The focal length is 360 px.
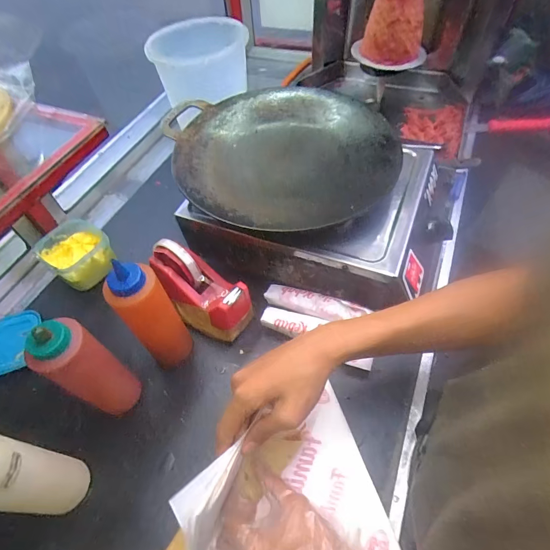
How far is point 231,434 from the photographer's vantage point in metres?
0.350

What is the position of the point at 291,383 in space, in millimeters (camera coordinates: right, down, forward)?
(16, 108, 352)

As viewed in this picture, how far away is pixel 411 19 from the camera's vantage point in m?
0.664

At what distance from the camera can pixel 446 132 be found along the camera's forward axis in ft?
2.195

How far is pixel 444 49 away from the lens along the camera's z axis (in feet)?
2.528

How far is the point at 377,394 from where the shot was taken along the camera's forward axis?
0.479 metres

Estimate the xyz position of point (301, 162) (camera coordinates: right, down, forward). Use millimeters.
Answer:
(40, -167, 533)

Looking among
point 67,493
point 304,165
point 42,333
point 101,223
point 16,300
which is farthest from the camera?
point 101,223

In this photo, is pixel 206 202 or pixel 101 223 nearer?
pixel 206 202

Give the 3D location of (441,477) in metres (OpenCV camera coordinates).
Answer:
(0.149, 0.181, 0.318)

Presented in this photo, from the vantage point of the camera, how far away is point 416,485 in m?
0.358

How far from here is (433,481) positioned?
32.9 cm

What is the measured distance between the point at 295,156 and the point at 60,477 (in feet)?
1.650

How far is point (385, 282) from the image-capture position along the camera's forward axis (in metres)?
0.460

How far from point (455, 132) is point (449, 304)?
42.7 cm

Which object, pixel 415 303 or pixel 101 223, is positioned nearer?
pixel 415 303

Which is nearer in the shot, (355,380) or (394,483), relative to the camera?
(394,483)

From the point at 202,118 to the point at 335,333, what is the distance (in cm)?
41.0

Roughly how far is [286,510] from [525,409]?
240 millimetres

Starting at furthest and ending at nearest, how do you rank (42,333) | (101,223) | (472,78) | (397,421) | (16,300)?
(472,78) > (101,223) > (16,300) > (397,421) > (42,333)

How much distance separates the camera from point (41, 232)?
2.048 feet

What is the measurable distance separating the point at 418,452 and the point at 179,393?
0.313 m

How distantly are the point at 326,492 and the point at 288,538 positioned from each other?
8.6cm
